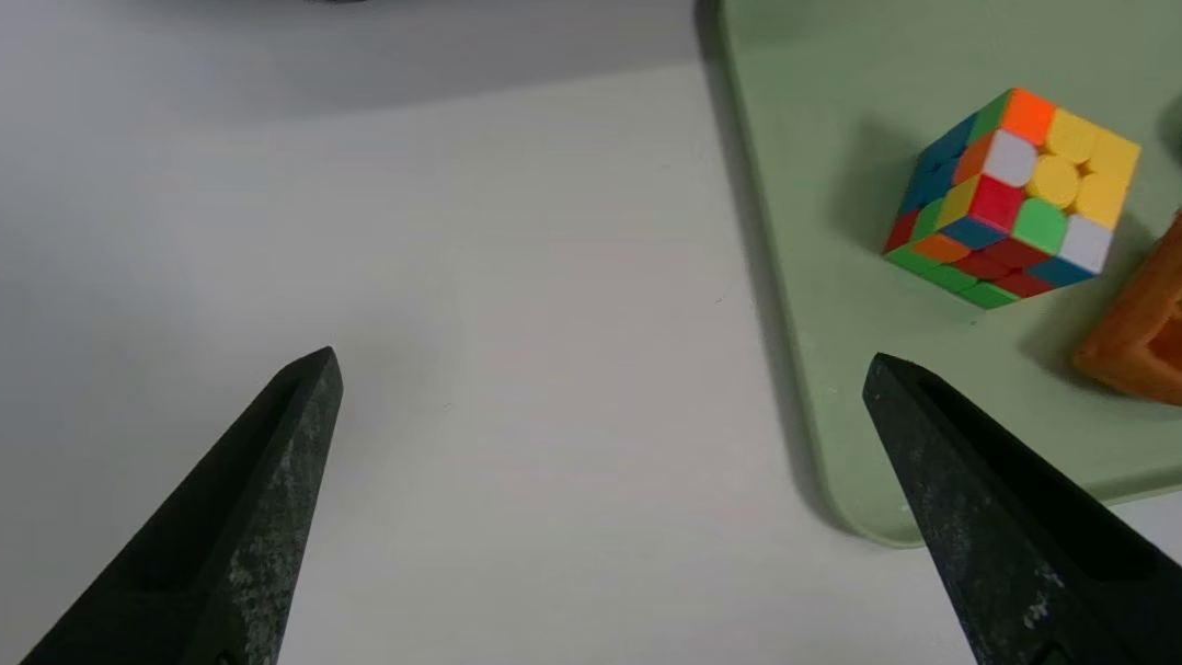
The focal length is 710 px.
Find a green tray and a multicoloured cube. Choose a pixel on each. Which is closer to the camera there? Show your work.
Green tray: pixel (861, 72), depth ≈ 31.5 cm
Multicoloured cube: pixel (1022, 179), depth ≈ 25.4 cm
Comparison: 25.4 < 31.5
Closer to the camera: multicoloured cube
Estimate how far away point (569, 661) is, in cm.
27.8
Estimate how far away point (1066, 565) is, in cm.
7.7
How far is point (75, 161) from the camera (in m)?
0.282
